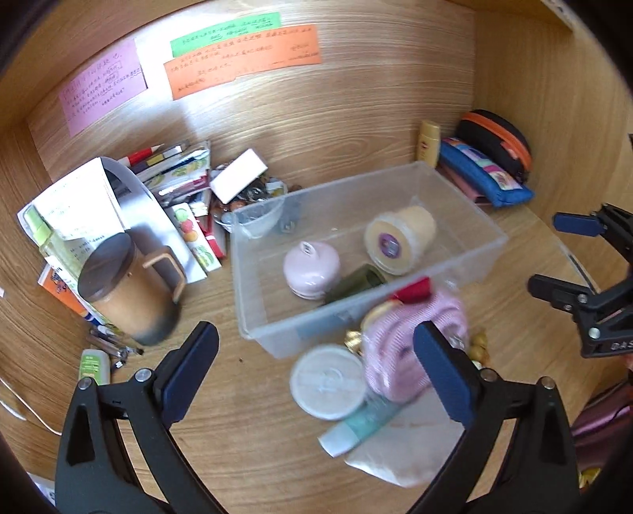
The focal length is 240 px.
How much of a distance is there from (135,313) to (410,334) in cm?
26.1

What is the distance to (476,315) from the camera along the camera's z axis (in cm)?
21.9

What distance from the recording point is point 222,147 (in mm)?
309

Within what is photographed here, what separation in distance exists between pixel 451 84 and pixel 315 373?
505 millimetres

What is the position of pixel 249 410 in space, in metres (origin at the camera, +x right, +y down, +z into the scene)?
(-0.063, 0.145, 0.188)

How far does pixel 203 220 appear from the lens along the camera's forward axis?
269mm

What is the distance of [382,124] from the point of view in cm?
35.7

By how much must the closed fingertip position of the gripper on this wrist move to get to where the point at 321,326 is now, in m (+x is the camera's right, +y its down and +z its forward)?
(0.004, 0.022, 0.059)

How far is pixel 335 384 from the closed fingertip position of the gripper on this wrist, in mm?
82

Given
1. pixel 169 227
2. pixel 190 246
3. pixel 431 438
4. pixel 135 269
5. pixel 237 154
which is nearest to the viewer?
pixel 431 438

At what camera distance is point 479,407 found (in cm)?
4.9

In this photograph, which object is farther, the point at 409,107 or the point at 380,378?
the point at 409,107

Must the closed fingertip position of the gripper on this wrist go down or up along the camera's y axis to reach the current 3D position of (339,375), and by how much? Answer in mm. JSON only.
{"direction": "down", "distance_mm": 61}

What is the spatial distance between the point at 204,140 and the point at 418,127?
364 millimetres

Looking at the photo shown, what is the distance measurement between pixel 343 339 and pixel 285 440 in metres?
0.114

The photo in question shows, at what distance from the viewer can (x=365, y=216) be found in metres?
0.330

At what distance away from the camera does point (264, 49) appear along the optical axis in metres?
0.226

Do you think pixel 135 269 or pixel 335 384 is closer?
pixel 335 384

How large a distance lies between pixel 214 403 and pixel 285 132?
1.175 feet

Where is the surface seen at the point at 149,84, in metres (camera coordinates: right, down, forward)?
(-0.220, -0.226, 0.201)

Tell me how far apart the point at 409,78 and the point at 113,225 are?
0.449 metres

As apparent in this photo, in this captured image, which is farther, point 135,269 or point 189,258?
point 189,258

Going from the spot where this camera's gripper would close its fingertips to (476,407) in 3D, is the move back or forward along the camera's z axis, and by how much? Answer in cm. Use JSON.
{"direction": "back", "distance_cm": 7.8}

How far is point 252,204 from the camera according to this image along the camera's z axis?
0.893ft

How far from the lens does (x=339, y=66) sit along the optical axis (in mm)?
271

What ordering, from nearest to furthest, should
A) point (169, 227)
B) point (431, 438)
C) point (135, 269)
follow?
point (431, 438) < point (135, 269) < point (169, 227)

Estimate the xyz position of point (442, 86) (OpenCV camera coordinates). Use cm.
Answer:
(22.9, -30.9, 31.9)
